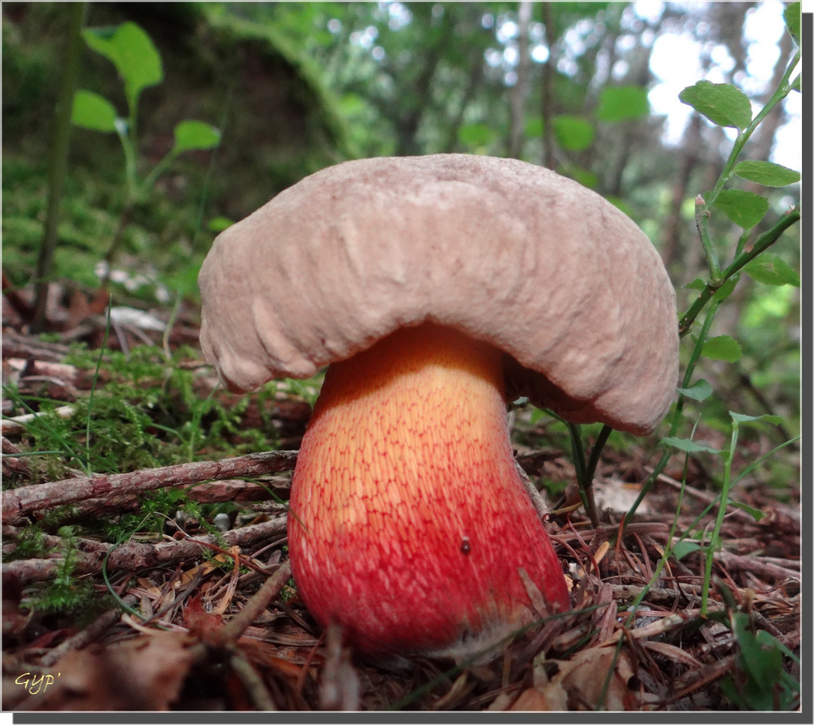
I need the length of the small green plant at [107, 117].
Answer:
0.10 m.
How wide does the hand have to open to take the mushroom stem at [417, 502]?
Answer:
0.05 m.
Does the small green plant at [107, 117] measure less than 0.14 m from side to side? Yes or no?
Answer:
Yes.
